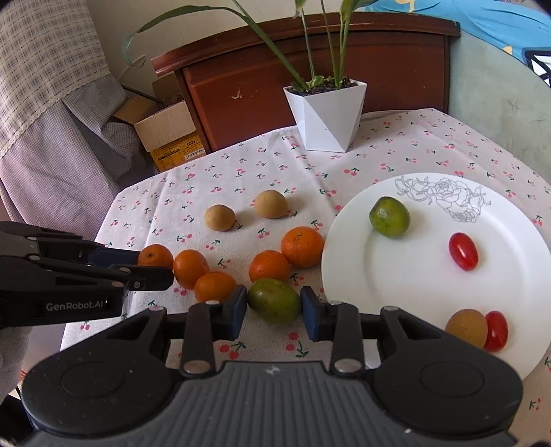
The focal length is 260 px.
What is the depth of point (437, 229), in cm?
17.9
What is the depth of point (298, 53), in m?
0.286
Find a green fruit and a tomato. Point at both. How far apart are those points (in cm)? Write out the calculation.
Green fruit: pixel (276, 303), depth ≈ 13.1 cm
Tomato: pixel (461, 249), depth ≈ 14.4 cm
Difference in the image plane ≈ 13.4 cm
Depth difference = 14.4 - 13.1 = 1.3 cm
Total distance = √(difference in the image plane² + depth difference²) = √(13.4² + 1.3²) = 13.5 cm
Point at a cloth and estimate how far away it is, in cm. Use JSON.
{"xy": [161, 210], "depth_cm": 29.5}
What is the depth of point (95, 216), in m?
0.434
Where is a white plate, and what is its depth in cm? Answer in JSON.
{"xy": [368, 270], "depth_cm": 17.1}
